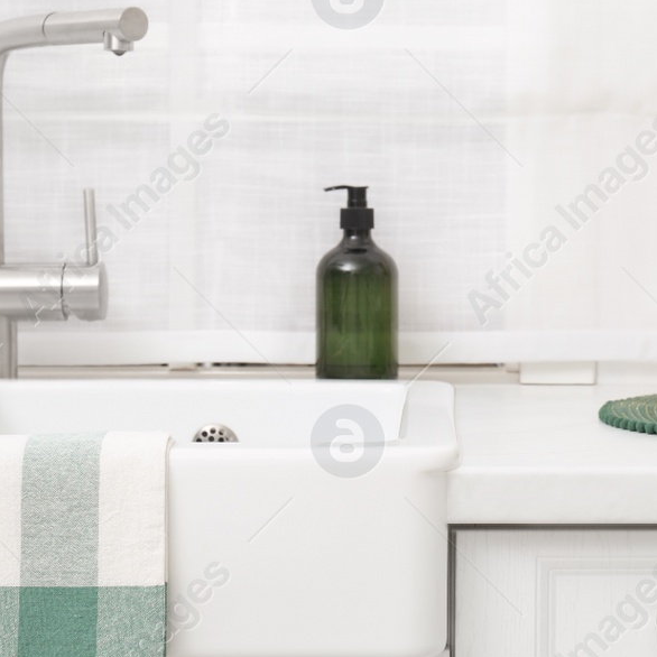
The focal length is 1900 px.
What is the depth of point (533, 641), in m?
1.372
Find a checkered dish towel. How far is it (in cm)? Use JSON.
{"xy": [46, 582], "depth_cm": 131.0}
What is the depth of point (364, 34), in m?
1.823
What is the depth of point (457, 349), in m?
1.823
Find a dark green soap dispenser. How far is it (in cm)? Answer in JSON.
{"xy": [358, 301], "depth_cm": 175.5}
